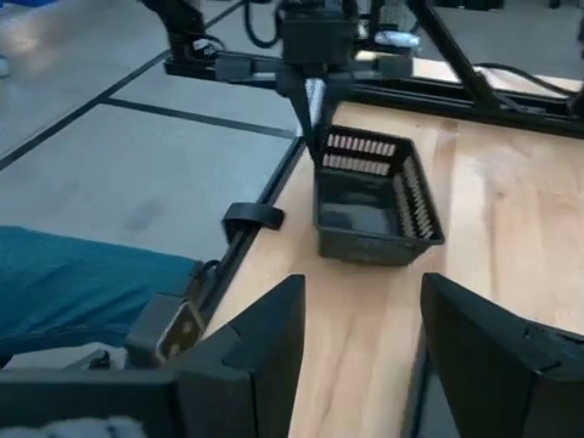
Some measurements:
Q: Given the gripper's current pointing direction, how far ahead of the fingertips is the black basket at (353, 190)?
A: Approx. 0.317 m.
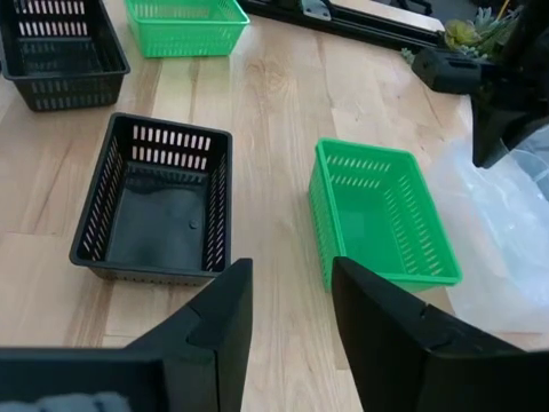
Q: Given the gripper's current pointing direction, how far ahead of the fingertips is the black basket at (64, 61)?
A: Approx. 0.368 m.
